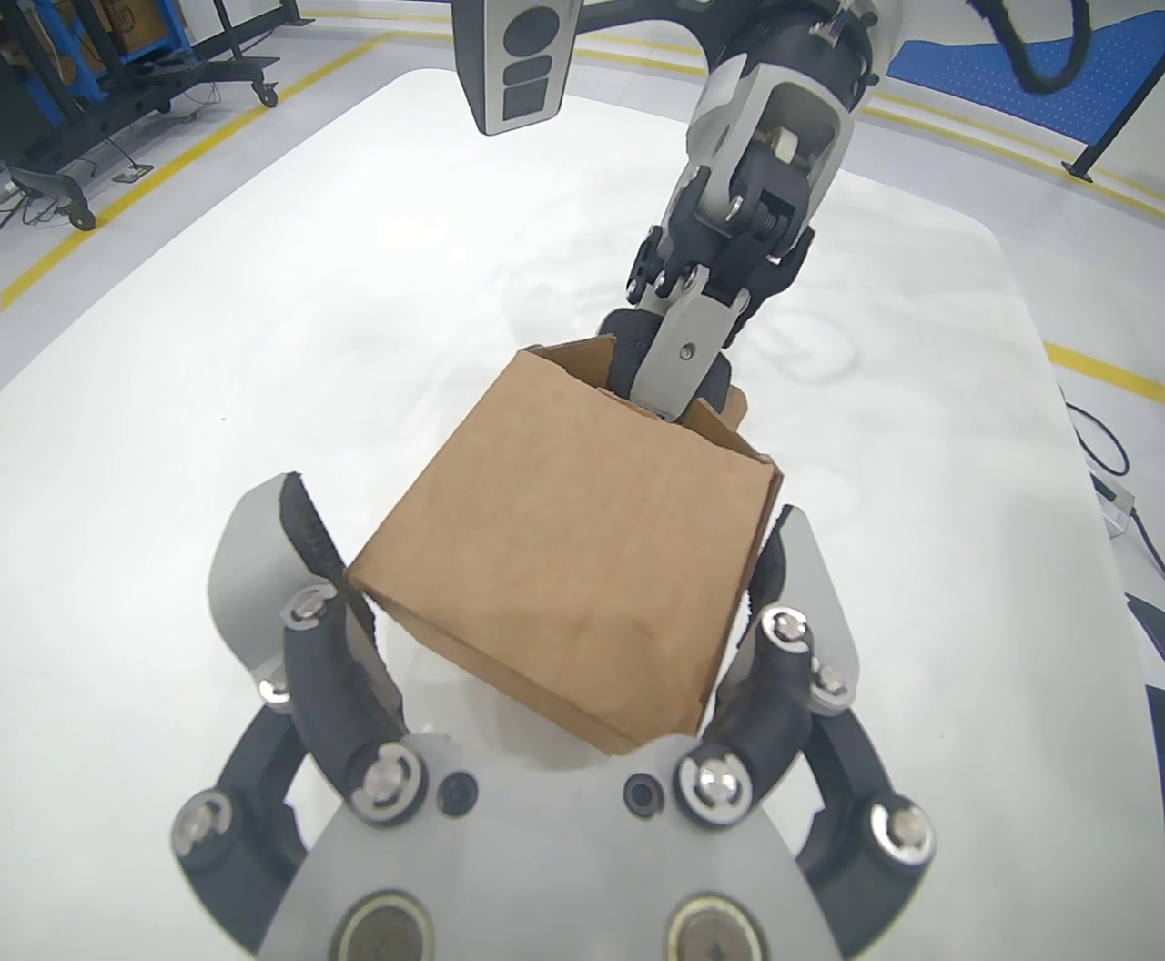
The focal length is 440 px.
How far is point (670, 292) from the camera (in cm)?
16.1
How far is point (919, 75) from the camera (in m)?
1.976
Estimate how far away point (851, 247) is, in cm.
32.5
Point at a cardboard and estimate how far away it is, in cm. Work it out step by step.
Position in the image: (576, 545)
Edges: (447, 441), (726, 638)
Size in pixels = sqrt((726 - 447)^2 + (638 - 441)^2) = 342 px
Physical size: about 8.2 cm
Distance from the camera = focal length * physical size / size in pixels = 440 * 8.2 / 342 = 10.5 cm
